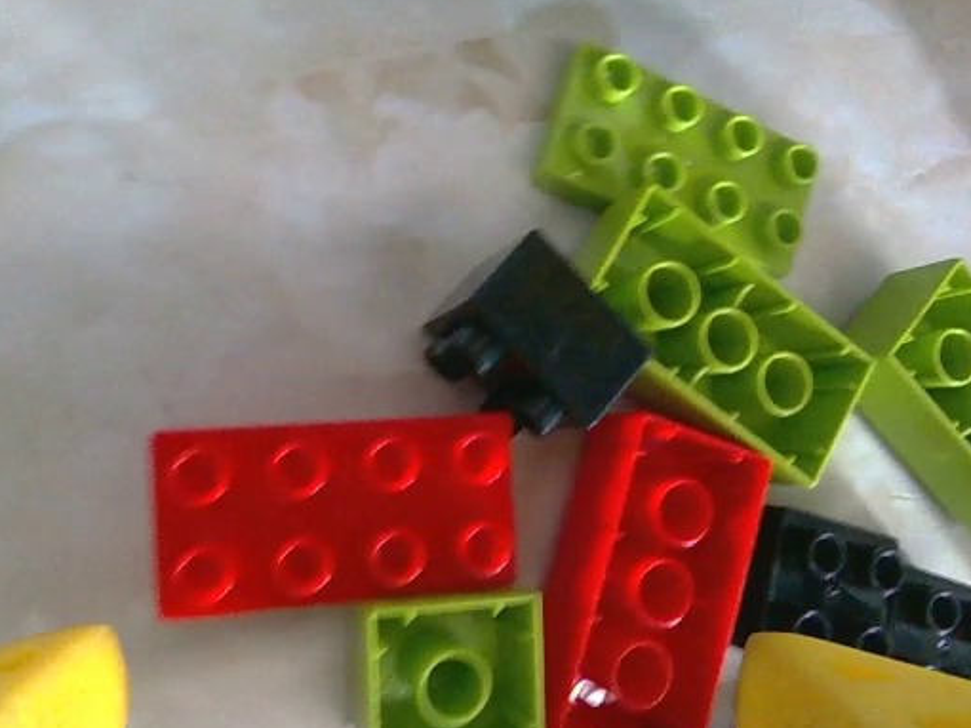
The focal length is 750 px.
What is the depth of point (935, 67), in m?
0.197
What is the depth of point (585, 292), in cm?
13.1
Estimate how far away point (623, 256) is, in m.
0.152
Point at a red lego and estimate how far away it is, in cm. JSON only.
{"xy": [292, 513], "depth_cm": 12.5}
